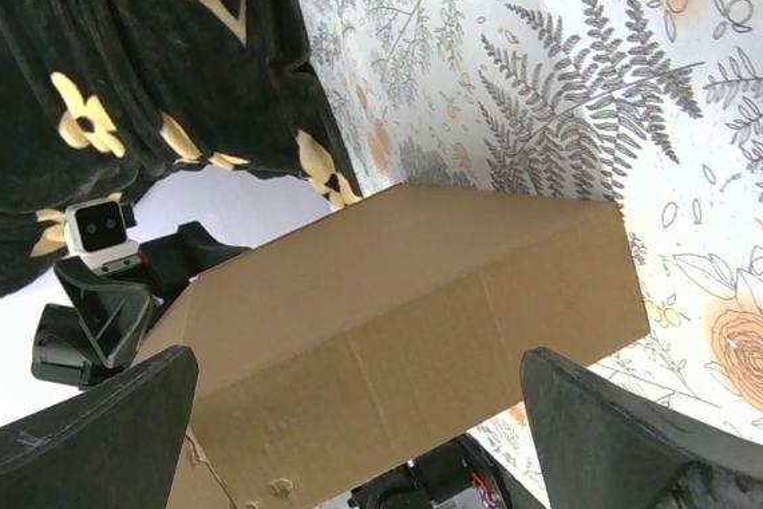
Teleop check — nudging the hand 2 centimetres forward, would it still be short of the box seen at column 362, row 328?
Yep.
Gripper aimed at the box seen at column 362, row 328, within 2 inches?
Yep.
